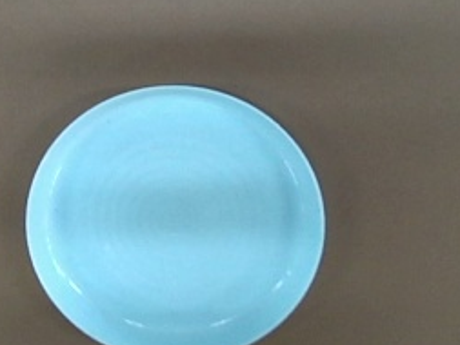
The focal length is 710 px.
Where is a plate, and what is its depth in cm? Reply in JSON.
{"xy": [179, 226], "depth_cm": 45.2}
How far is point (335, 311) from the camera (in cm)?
46.8
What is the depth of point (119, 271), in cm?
46.3
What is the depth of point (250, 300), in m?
0.461
